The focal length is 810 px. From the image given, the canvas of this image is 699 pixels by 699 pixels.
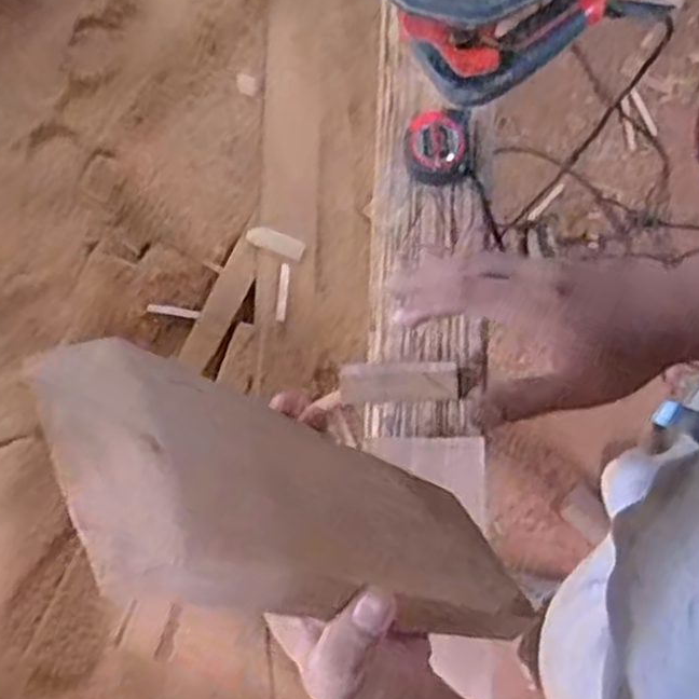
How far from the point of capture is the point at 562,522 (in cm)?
149.0

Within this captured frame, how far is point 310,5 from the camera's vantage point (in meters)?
1.810

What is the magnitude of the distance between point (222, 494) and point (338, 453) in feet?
0.485

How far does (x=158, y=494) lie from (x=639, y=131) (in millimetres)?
1612

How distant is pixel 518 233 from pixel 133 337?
78.7 centimetres

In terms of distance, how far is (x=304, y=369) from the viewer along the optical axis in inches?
65.02

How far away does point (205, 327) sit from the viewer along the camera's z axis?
1620 millimetres

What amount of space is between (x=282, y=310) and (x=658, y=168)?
82.5 centimetres

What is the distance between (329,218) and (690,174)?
753mm

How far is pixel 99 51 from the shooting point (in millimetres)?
1745

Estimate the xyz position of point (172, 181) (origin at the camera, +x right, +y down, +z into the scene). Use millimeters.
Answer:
(-349, -331, 1670)

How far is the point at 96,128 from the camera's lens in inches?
66.64

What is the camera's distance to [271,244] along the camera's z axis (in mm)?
1616

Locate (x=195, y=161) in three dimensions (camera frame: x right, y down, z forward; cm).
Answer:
(-30.2, -37.3, 167.1)

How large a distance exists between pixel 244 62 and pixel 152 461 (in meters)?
1.592

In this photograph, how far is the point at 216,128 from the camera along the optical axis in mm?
1692

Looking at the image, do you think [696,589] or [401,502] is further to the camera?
[401,502]

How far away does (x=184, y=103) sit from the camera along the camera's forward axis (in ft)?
5.606

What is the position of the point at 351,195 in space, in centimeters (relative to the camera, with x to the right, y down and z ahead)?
(0.8, -31.0, 167.9)
